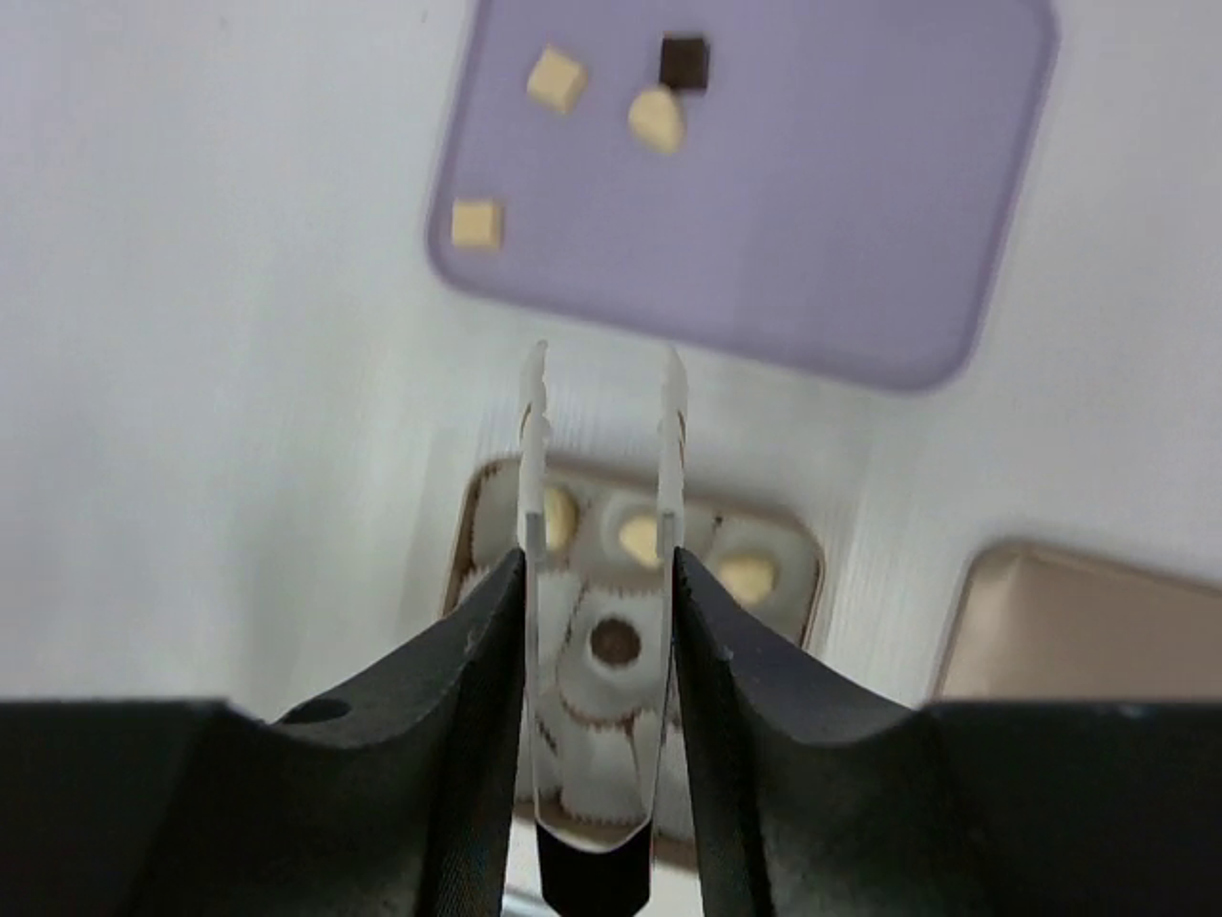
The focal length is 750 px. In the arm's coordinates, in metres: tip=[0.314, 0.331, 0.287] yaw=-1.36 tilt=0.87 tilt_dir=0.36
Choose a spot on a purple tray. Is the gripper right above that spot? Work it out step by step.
Purple tray: pixel (821, 230)
Where the gripper would land: (682, 494)
Error right in the picture ~ 0.076 m
Error up in the picture ~ 0.144 m
Picture right, in the arm's axes = (cos(yaw), sin(yaw)) = (cos(-1.36), sin(-1.36)) = (0.209, -0.978)
Picture up, in the arm's axes = (-sin(yaw), cos(yaw)) = (0.978, 0.209)
Move = error right * picture right + error up * picture up = 0.076 * (0.209, -0.978) + 0.144 * (0.978, 0.209) = (0.157, -0.044) m
New position = tip + move = (0.314, 0.331) + (0.157, -0.044) = (0.471, 0.287) m
Length of the move = sqrt(0.157**2 + (-0.044)**2) = 0.163 m
Lined up (within 0.02 m)? 0.163 >= 0.02, so no
